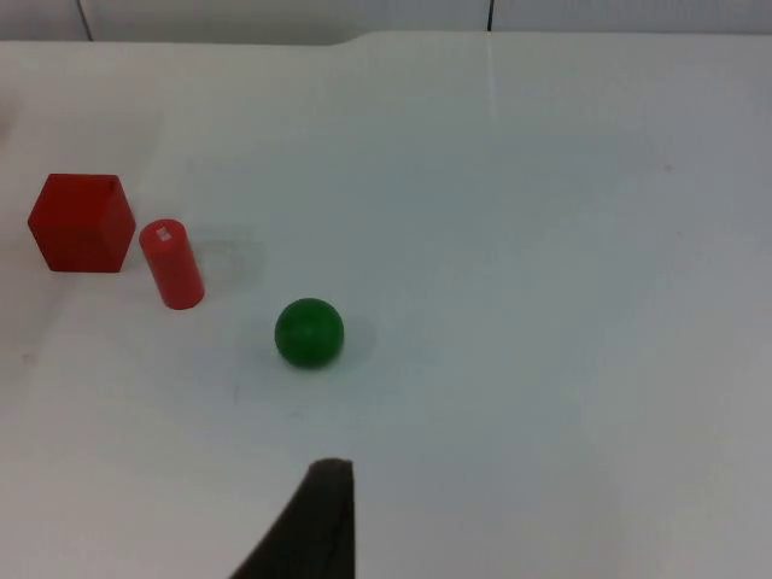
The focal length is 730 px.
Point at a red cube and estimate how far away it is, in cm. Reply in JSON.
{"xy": [81, 223], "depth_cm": 48.2}
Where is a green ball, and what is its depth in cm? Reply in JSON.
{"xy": [309, 326], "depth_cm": 44.5}
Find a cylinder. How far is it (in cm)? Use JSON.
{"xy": [164, 244], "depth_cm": 45.5}
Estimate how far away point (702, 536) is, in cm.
39.5
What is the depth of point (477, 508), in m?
0.41
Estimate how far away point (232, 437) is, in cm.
43.4
